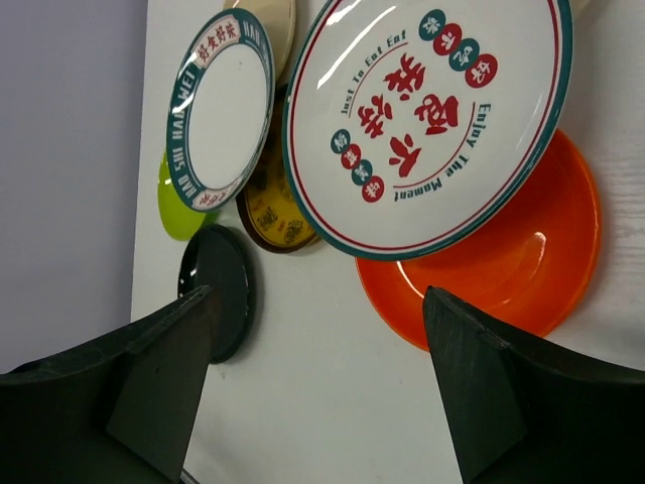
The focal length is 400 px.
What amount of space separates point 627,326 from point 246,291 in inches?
11.55

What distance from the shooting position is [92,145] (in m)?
0.626

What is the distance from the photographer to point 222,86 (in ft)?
1.363

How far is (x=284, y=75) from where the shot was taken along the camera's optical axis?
0.375 metres

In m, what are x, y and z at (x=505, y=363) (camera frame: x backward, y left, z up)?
(-0.082, -0.039, -0.026)

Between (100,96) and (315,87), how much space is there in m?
0.494

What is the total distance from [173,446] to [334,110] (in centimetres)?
25.0

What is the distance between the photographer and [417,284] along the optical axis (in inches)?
10.35

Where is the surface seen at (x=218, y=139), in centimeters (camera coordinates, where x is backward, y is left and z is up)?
(-41.7, 10.6, 10.6)

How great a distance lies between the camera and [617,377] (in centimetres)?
6.4

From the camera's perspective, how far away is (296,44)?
1.208 feet

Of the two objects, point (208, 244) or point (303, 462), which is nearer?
point (303, 462)

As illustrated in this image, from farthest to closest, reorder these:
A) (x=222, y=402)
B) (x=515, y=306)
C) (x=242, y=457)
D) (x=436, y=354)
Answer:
(x=222, y=402), (x=242, y=457), (x=515, y=306), (x=436, y=354)

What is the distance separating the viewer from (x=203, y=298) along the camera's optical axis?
0.132m

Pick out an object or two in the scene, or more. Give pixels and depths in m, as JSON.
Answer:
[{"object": "orange plate", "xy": [504, 262], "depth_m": 0.223}]

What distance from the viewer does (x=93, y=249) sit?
63.2 centimetres

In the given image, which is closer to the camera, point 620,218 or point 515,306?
point 620,218

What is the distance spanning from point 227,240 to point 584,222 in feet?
1.037
